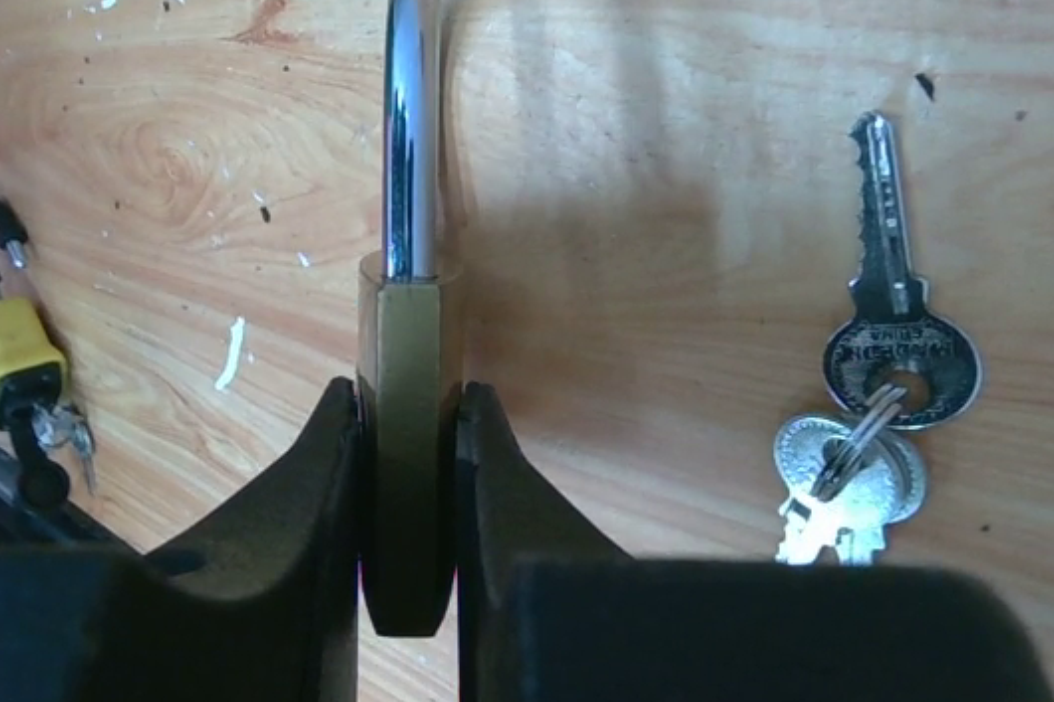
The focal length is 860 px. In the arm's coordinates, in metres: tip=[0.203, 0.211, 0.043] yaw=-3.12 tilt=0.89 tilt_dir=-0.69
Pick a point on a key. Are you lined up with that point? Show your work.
Key: at (895, 345)
Spot straight below the gripper: (528, 360)
Gap right in the image ≈ 0.066 m
Gap up in the image ≈ 0.023 m
Image right, in the arm's axes = (cos(yaw), sin(yaw)) = (cos(-3.12), sin(-3.12)) = (-1.000, -0.022)
Image up, in the arm's axes = (-sin(yaw), cos(yaw)) = (0.022, -1.000)
Move = gap right * image right + gap up * image up = 0.066 * (-1.000, -0.022) + 0.023 * (0.022, -1.000) = (-0.065, -0.024) m
Target = tip + move = (0.203, 0.211) + (-0.065, -0.024) = (0.138, 0.187) m
Distance to move = sqrt((-0.065)^2 + (-0.024)^2) = 0.069 m
Lined up (within 0.02 m)? 0.069 >= 0.02, so no
